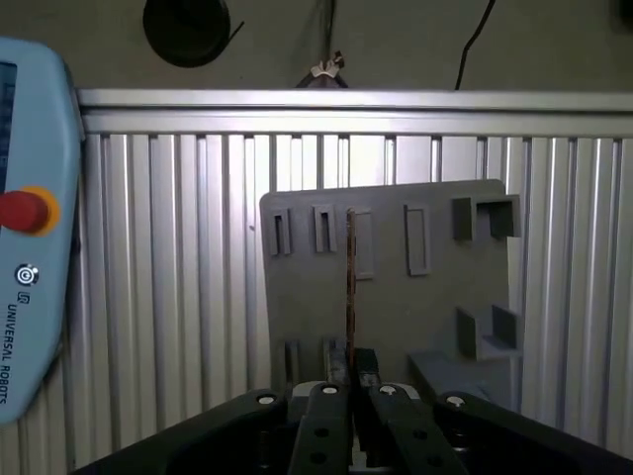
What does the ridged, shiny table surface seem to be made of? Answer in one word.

Metal

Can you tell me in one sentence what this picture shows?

A black gripper holds a thin brownish strip over a grey plate with raised slots and brackets on a ridged metal table, with a blue Universal Robots controller with a red button at the left.

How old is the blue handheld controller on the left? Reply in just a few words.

Can't tell from the photo.

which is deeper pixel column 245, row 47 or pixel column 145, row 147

pixel column 245, row 47

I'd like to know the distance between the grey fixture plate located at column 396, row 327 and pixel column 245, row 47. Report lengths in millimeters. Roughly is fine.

1044

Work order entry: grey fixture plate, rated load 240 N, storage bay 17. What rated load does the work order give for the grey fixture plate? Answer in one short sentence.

The rated load is 240 N.

